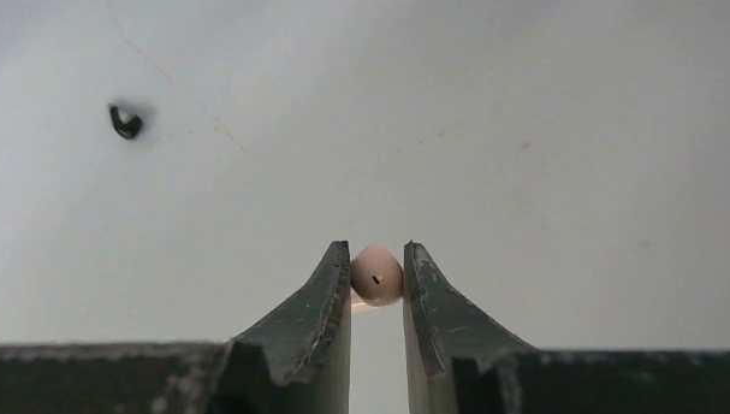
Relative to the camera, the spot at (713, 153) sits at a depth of 34.1 cm.
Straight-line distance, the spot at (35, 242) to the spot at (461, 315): 38.3 cm.
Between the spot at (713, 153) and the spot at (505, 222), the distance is 14.9 cm.
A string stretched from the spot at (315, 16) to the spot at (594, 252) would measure 25.3 cm.
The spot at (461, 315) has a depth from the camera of 9.1 cm.
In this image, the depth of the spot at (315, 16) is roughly 36.0 cm.
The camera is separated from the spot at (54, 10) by 37.4 cm.
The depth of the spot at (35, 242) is 37.8 cm.
